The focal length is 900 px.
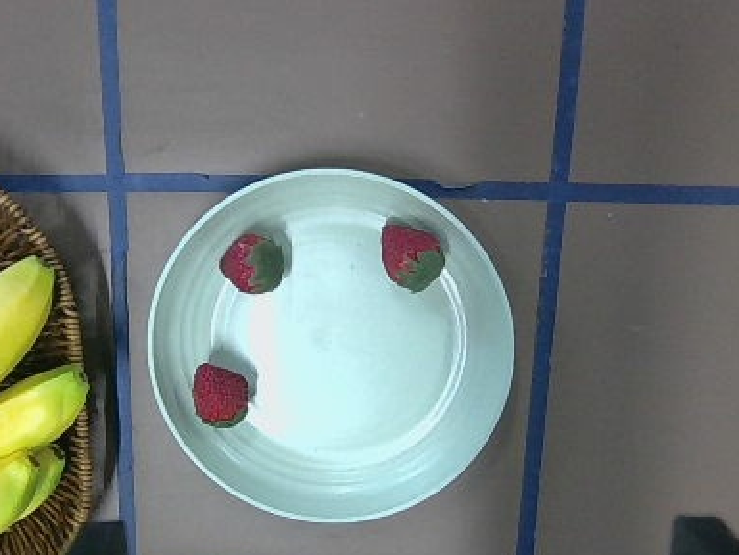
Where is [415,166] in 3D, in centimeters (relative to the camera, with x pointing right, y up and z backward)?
(2.4, 5.9, -47.9)

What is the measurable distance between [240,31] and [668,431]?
0.318 m

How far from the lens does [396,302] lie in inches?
19.29

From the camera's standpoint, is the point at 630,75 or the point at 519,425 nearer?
the point at 630,75

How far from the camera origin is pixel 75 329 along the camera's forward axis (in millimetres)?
465

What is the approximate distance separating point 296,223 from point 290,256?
0.060 feet

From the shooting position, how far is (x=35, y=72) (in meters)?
0.474

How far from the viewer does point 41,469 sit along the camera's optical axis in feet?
1.531

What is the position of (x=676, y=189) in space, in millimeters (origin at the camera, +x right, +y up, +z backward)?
(160, 46, -478)

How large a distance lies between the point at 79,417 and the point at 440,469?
19.8cm

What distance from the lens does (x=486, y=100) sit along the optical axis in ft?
1.546

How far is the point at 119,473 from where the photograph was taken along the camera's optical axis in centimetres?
52.1

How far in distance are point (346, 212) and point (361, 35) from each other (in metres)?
0.090

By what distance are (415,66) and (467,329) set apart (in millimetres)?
141

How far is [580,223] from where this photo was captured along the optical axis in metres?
0.483

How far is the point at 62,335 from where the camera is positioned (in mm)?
472

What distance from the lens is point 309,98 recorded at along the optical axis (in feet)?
1.553

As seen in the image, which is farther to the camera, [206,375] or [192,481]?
[192,481]

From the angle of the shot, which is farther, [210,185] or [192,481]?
[192,481]

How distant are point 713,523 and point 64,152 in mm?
421

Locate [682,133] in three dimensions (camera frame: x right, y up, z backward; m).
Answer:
(0.160, 0.074, -0.472)
